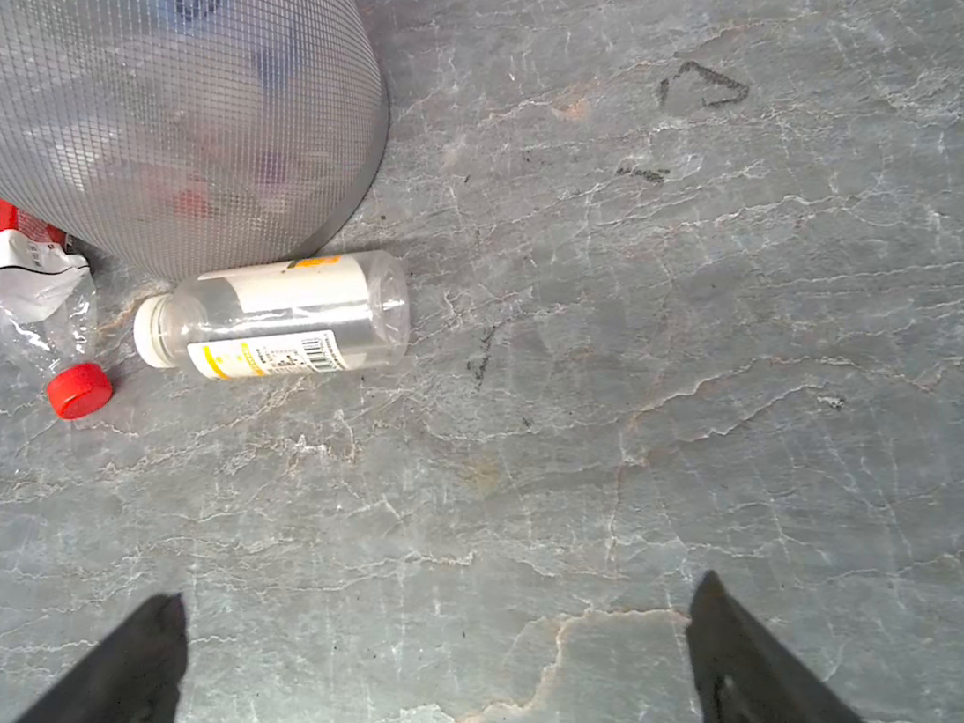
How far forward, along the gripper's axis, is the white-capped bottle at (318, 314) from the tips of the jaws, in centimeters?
20.0 cm.

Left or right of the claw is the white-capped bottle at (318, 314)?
That's left.

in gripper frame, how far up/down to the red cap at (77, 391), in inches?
The gripper's vertical error to the red cap at (77, 391), expressed in its own frame, is 4.8 in down.

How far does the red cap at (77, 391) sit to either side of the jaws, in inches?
It's 8.3 in to the left.

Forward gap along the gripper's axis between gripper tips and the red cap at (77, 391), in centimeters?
About 22.9 cm.

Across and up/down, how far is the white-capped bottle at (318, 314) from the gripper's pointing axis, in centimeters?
It's 5.6 cm to the left and 5.7 cm down in the gripper's frame.

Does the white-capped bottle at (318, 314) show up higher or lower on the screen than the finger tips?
The white-capped bottle at (318, 314) is higher in the image.

